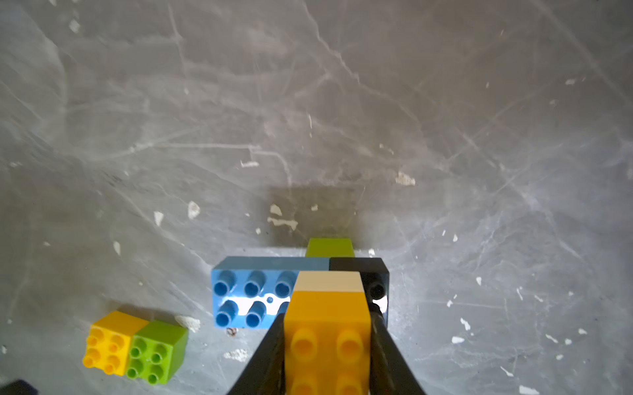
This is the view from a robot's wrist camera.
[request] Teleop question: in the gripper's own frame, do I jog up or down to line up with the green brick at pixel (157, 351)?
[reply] down
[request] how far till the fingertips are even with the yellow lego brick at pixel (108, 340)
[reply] 4 cm
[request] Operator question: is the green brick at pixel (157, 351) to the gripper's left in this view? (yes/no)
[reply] yes
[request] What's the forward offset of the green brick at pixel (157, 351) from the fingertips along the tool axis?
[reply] 4 cm
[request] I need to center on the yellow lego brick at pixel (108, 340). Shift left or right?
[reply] left
